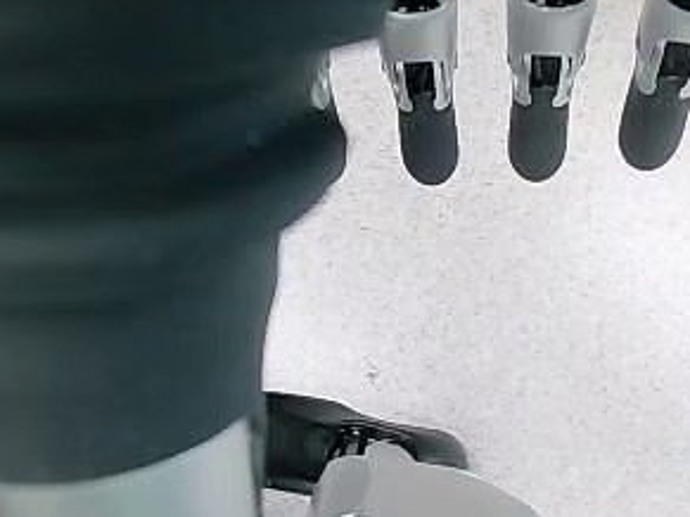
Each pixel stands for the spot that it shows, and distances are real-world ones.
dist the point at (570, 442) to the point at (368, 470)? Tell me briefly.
roughly 0.250m
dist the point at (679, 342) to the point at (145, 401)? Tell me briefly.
roughly 0.558m
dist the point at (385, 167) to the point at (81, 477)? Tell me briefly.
roughly 0.556m
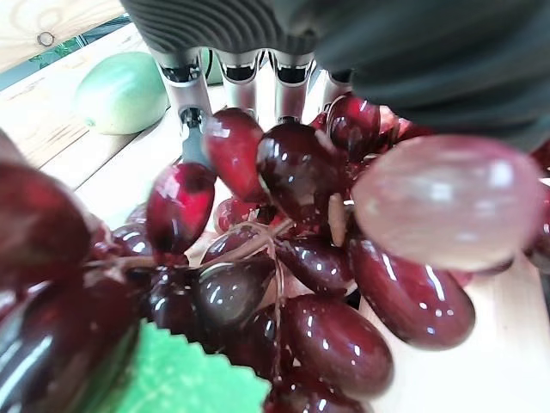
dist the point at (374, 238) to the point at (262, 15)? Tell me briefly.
roughly 0.061m
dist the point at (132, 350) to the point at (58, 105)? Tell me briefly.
roughly 0.307m
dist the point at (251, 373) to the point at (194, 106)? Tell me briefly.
roughly 0.098m
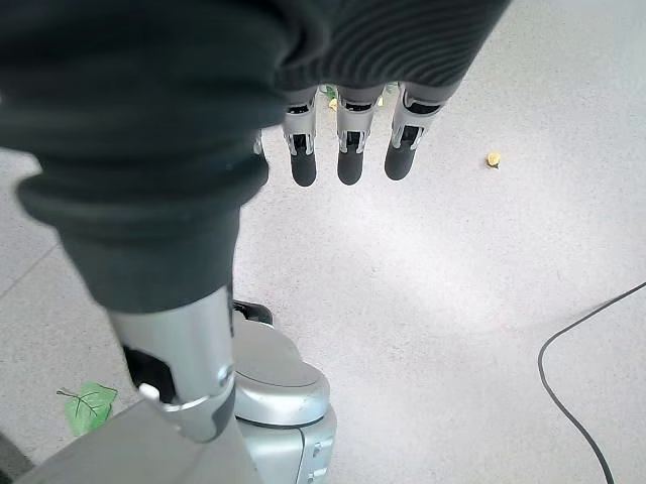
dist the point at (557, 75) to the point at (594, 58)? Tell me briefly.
roughly 0.112m
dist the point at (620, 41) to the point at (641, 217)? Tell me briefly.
roughly 0.424m
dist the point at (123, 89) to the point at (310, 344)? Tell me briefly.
roughly 0.532m
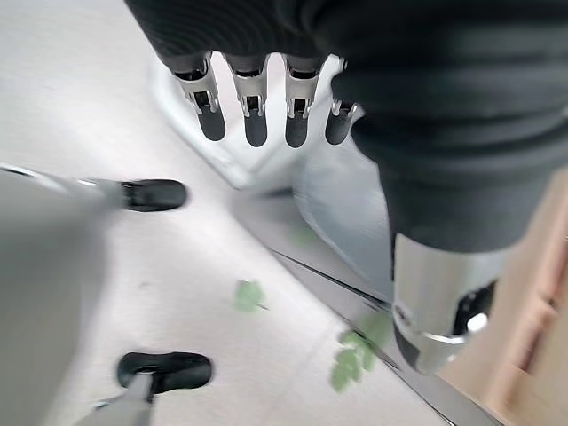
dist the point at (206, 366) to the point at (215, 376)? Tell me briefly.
roughly 0.038m
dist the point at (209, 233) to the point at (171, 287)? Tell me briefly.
roughly 0.143m
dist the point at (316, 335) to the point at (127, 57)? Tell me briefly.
roughly 0.761m
